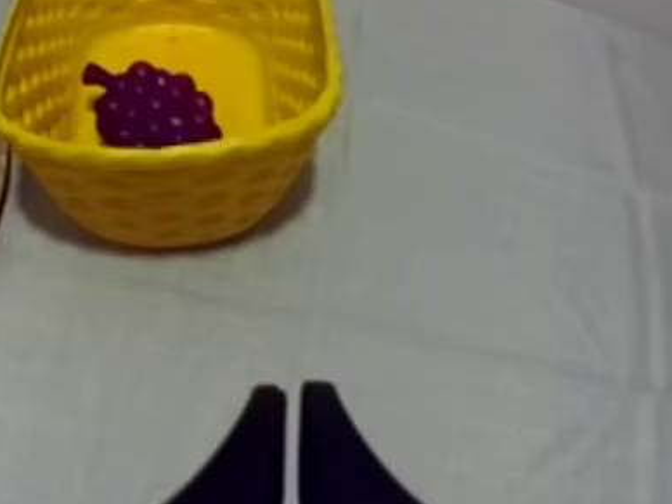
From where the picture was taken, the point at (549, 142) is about 0.483 meters away.
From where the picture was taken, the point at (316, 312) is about 0.377 meters away.
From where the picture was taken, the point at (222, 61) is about 0.459 meters away.
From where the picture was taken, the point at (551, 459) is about 0.355 meters away.
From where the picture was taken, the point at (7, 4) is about 0.465 meters away.
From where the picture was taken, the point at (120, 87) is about 0.400 meters away.
